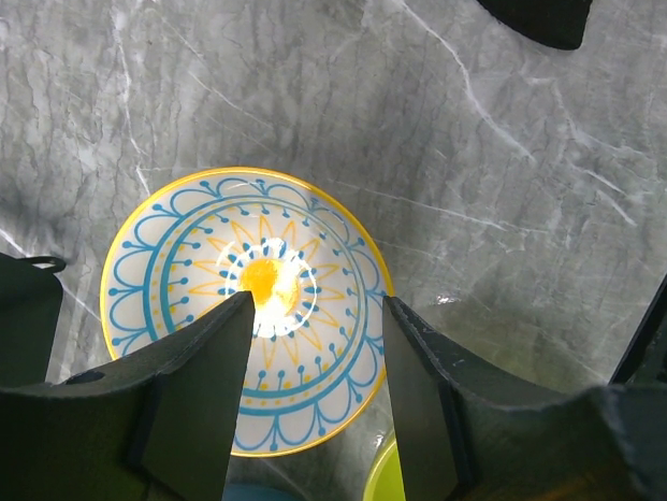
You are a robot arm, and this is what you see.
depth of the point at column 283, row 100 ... 205 mm
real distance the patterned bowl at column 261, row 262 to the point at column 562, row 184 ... 149 mm
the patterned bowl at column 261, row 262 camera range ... 212 mm
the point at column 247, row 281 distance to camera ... 214 mm
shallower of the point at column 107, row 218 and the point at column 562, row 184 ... the point at column 562, row 184
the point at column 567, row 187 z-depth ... 196 mm
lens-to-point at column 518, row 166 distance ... 197 mm
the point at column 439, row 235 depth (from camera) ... 207 mm
